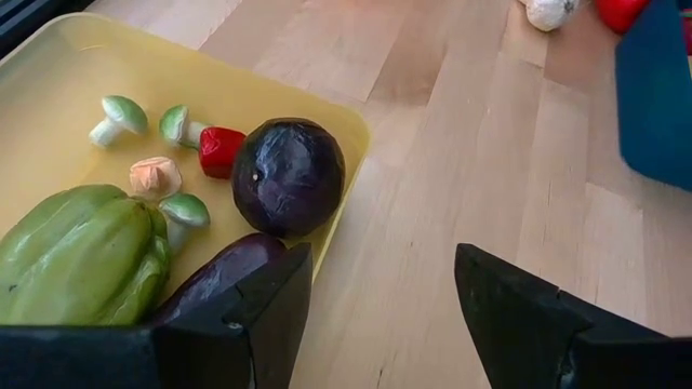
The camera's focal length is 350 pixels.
**What advance is still needed to bring the fingertips level with the translucent yellow tray near (49, 91) in centimeters?**
15 cm.

**What left-right shift would put the TCP in line with the translucent yellow tray near (49, 91) in centimeters?**
Left 22 cm.

**Should the TCP slide left or right to align with the round dark-purple toy vegetable near (289, 175)?**
Left.

**wrist view, how much up or down to line the jaws with the translucent yellow tray near (49, 91) in centimeters?**
Up 4 cm.

